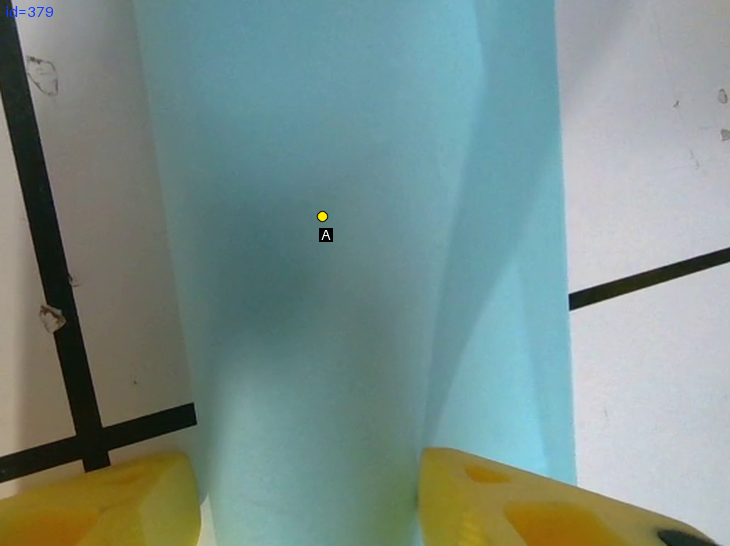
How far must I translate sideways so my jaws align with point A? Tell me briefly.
4 mm to the right, approximately.

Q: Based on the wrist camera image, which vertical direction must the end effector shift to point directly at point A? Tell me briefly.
I'd say up.

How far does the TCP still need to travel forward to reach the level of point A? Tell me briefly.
Roughly 20 mm.

